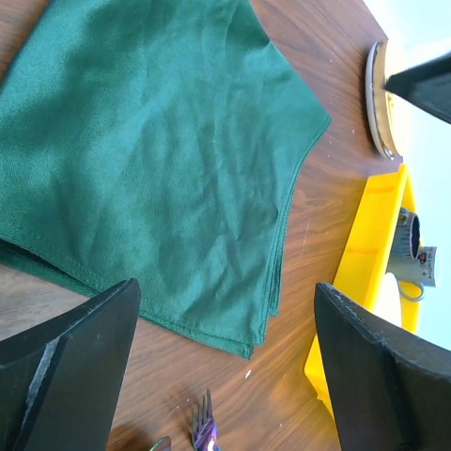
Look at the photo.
If you had to point to where the cloth at 148,129 is, would you point left or right of centre?
left
Would the cloth at 148,129 have to move leftward in the picture to reach its centre?
no
